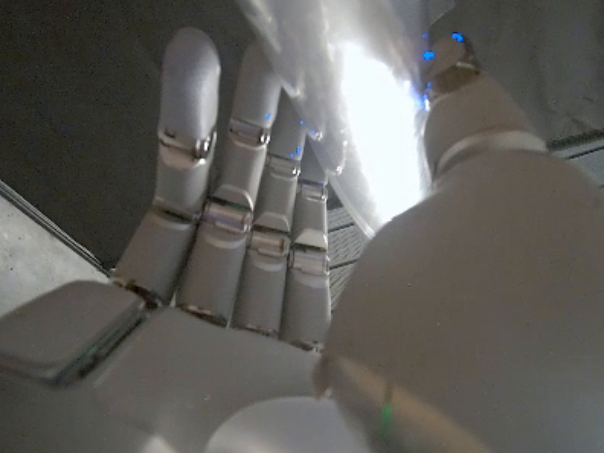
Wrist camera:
Which has the lower depth value, the spot at pixel x=569, y=119 or the spot at pixel x=562, y=48?
The spot at pixel x=562, y=48.
What's the range from the camera to the spot at pixel x=95, y=121? No need to be exact. Say it as you would aloud.
Fifty-eight centimetres.
Where along the depth axis is the spot at pixel x=8, y=160, counting from the camera? No need to be exact. Say it as you would aloud.
Sixty-one centimetres.
what depth is the spot at pixel x=110, y=128 at
No need to be exact. Say it as you would aloud.
Sixty centimetres.
In this image, is the spot at pixel x=525, y=34 over 110 centimetres away from the camera? Reply YES or NO.
NO.
Tell me the distance from the camera to the spot at pixel x=17, y=191. No need to be exact. Say it as you would aloud.
Sixty-seven centimetres.
Quick check: how far is the spot at pixel x=569, y=119 from the spot at pixel x=525, y=34? No need to be exact. Say it as you would aloud.
Twenty-three centimetres.
How far is it from the spot at pixel x=562, y=48 over to the spot at pixel x=95, y=121? No need to be exact. Say it as you would aloud.
Seventy-nine centimetres.
